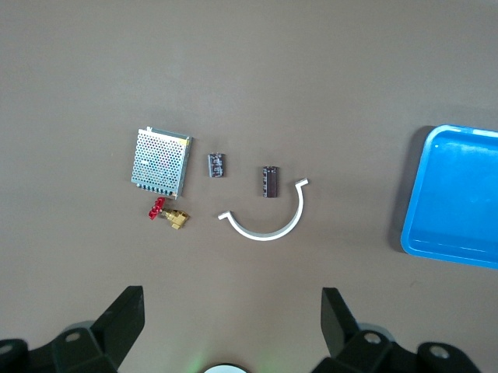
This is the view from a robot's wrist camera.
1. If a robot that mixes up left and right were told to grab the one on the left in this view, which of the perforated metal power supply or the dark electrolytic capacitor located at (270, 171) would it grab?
the dark electrolytic capacitor
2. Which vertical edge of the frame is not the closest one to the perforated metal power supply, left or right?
right
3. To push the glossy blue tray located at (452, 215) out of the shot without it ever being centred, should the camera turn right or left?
left
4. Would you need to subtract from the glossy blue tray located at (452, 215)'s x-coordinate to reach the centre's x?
yes
